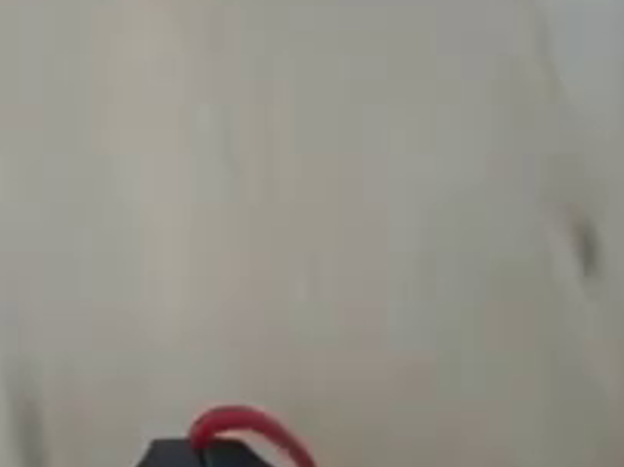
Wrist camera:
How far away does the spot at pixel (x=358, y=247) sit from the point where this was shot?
15.4 centimetres

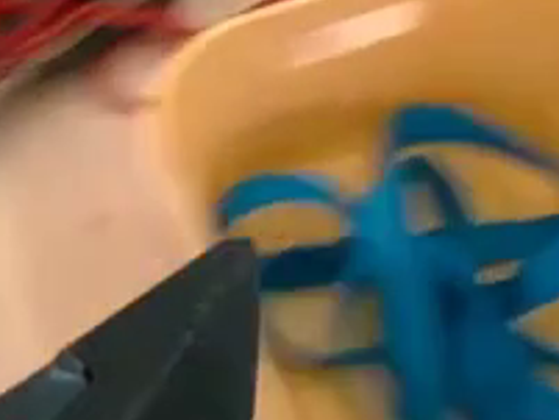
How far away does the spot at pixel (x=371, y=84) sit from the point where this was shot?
30.6 centimetres

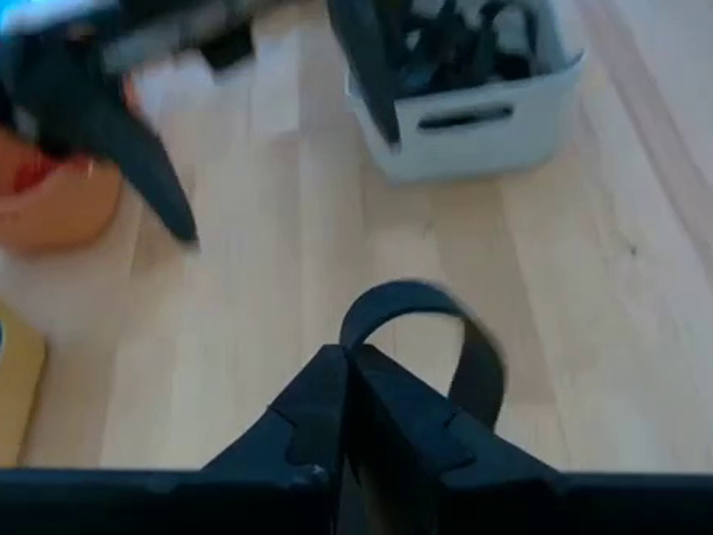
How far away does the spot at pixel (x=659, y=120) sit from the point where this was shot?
37.1 centimetres

